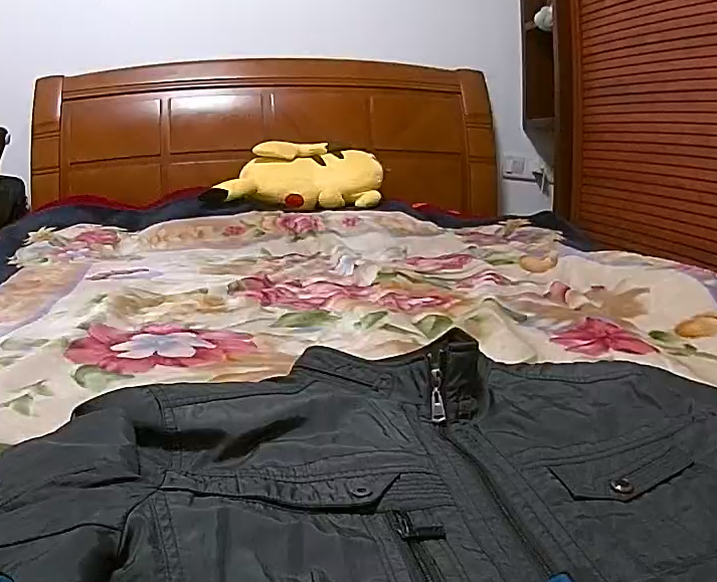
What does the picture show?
A dark jacket is laid out on a bed with a floral blanket, with a yellow plush toy near the wooden headboard.
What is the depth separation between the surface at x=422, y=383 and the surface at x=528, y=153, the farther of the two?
1.58 metres
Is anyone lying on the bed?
No, nobody is on it.
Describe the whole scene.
A bed with a brown wooden headboard is covered by a cream blanket with pink flowers and a dark border. A dark grey jacket with a zip and flap pockets lies across the front, and a yellow Pikachu plush lies by the headboard. Behind are a pale wall and, on the right, a reddish-brown slatted surface.
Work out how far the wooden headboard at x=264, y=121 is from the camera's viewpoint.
1.80 metres
